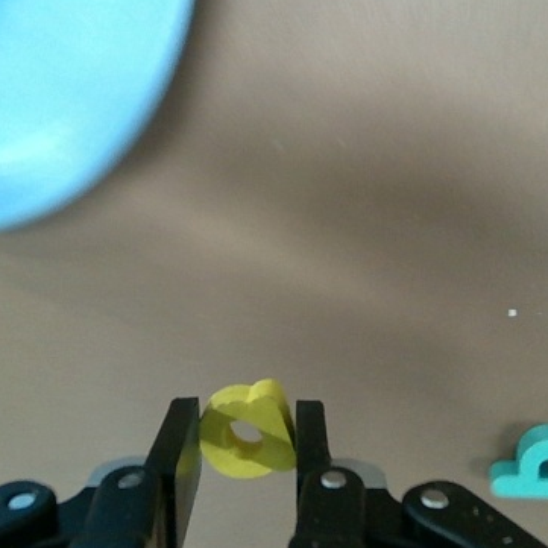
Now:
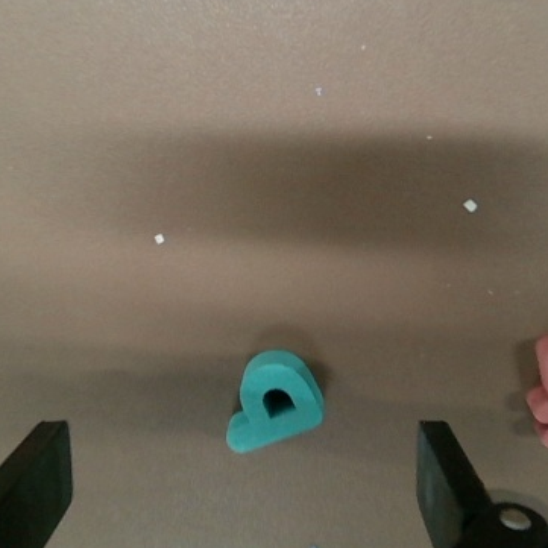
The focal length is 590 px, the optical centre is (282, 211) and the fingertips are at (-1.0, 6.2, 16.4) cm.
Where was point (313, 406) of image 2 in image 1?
out of view
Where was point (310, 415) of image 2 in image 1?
out of view
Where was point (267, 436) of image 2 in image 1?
[528, 490]
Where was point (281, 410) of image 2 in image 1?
out of view
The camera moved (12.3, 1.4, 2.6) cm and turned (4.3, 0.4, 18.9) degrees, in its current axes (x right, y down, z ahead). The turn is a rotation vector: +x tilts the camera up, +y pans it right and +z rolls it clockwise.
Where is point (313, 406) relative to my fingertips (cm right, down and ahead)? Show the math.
Match in image 1: out of view, so can't triangulate
Depth by eye: about 17.6 cm
Right of the camera = (x - centre x) * depth / focal length = (313 - 282) * 17.6 / 590 = 0.9 cm
Down from the camera = (y - centre y) * depth / focal length = (406 - 211) * 17.6 / 590 = 5.8 cm
Offset = (right, down, depth) - fingertips = (0.9, 5.8, 17.6) - (-1.0, 6.2, 16.4) = (1.9, -0.4, 1.2) cm
Between the fingers? maybe
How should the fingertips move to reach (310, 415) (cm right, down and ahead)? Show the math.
Match in image 1: out of view, so can't triangulate
Depth by eye: about 17.7 cm
Right of the camera = (x - centre x) * depth / focal length = (310 - 282) * 17.7 / 590 = 0.8 cm
Down from the camera = (y - centre y) * depth / focal length = (415 - 211) * 17.7 / 590 = 6.1 cm
Offset = (right, down, depth) - fingertips = (0.8, 6.1, 17.7) - (-1.0, 6.2, 16.4) = (1.8, -0.1, 1.3) cm
Between the fingers? maybe
